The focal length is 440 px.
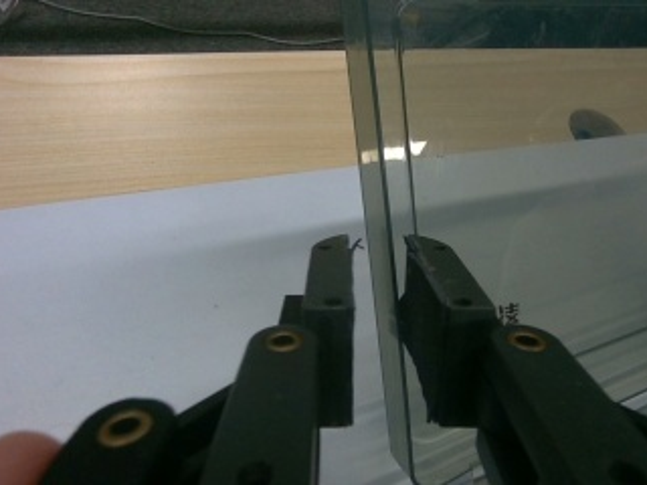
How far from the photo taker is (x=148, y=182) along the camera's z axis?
20.0 cm

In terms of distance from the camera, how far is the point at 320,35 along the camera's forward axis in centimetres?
130.3

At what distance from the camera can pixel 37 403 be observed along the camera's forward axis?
0.438 ft

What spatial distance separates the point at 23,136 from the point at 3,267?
7.7 centimetres

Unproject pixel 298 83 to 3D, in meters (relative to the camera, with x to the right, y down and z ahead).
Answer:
(-0.014, -0.090, 0.249)

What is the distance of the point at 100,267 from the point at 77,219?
0.022 metres

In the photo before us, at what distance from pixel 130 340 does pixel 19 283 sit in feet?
0.134

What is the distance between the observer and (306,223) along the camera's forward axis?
0.600 feet

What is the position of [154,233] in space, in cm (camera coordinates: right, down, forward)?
(-6.3, -0.3, 16.7)

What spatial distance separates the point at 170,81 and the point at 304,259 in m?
0.127

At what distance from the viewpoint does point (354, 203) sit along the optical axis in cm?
19.3

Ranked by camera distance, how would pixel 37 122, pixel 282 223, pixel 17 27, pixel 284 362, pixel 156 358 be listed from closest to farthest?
pixel 284 362 → pixel 156 358 → pixel 282 223 → pixel 37 122 → pixel 17 27

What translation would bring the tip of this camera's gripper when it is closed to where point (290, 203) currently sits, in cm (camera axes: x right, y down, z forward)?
(-2.9, -2.4, 7.3)

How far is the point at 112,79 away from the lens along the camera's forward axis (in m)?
0.222

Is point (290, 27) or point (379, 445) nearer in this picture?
point (379, 445)

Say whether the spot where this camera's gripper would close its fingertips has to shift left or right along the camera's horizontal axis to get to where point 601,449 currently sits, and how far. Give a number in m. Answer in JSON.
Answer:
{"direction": "right", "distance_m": 0.017}

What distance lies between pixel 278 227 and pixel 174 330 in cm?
5.6

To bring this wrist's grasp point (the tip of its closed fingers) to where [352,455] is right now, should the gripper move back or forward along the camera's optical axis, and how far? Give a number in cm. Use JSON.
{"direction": "forward", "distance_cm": 3.2}

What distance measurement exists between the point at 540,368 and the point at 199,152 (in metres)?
0.187

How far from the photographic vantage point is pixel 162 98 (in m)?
0.224

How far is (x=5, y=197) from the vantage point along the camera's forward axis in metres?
0.183

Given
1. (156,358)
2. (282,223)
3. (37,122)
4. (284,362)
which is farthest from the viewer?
(37,122)

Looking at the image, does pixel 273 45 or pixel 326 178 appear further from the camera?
pixel 273 45

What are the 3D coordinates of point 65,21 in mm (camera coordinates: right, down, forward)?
(-626, -539, 1091)

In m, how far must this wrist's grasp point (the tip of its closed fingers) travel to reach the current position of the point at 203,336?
0.073

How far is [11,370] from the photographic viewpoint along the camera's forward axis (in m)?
0.136
